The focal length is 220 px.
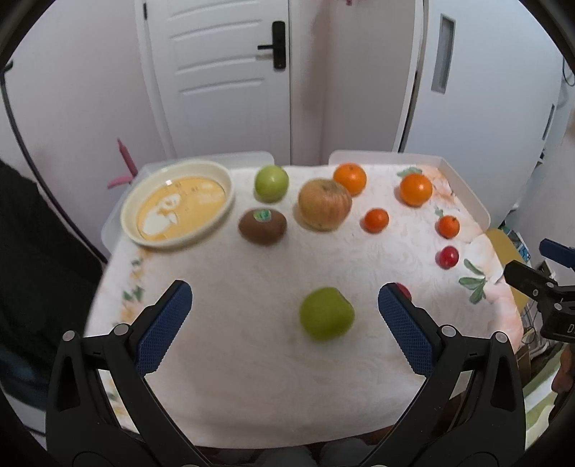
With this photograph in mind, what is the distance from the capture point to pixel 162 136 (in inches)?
44.88

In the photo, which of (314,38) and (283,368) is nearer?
(283,368)

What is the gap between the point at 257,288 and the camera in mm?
245

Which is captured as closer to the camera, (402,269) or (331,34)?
(402,269)

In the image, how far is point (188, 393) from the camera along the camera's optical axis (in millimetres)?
154

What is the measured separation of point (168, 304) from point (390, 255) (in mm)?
269

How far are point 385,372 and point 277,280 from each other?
16.4cm

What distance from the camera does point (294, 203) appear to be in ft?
1.13

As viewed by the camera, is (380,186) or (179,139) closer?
(380,186)

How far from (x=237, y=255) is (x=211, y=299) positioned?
0.223 feet

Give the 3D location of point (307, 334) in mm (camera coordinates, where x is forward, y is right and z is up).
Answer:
(207, 21, -117)

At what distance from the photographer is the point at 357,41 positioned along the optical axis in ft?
1.71

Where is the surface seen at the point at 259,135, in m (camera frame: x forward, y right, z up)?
(1.236, -0.162, 0.504)

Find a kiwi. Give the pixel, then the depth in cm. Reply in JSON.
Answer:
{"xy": [262, 226], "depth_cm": 27.1}

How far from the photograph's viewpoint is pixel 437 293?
224 millimetres

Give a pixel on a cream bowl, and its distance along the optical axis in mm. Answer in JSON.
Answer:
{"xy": [151, 219], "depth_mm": 315}

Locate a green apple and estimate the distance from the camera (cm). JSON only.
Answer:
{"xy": [271, 182], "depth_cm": 32.2}

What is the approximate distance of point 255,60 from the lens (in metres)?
0.90

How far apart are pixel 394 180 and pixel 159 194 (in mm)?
444

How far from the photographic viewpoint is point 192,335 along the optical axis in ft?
0.66

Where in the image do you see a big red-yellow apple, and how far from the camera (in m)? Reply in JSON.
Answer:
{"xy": [324, 203], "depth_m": 0.266}
